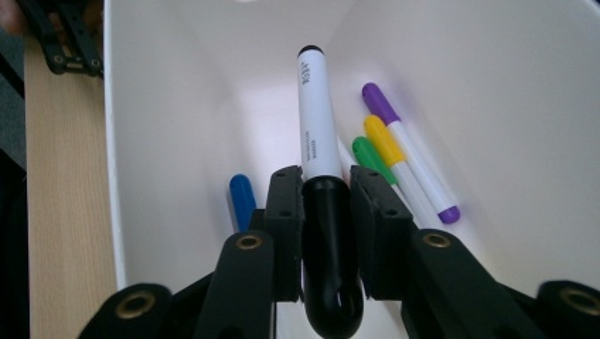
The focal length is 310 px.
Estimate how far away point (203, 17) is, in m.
0.200
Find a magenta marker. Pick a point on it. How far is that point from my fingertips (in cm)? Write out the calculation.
Where the fingertips would meet: at (323, 187), depth: about 11.2 cm
Magenta marker: at (379, 108), depth: about 25.1 cm
Ahead = object depth - fingertip depth = 25.1 - 11.2 = 13.9 cm
Right of the fingertips: about 5.7 cm
Down from the fingertips: about -5.7 cm
Total distance = sqrt(ahead^2 + right^2 + down^2) = sqrt(13.9^2 + 5.7^2 + (-5.7)^2) = 16.1 cm
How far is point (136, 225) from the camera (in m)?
0.089
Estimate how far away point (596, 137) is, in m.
0.131
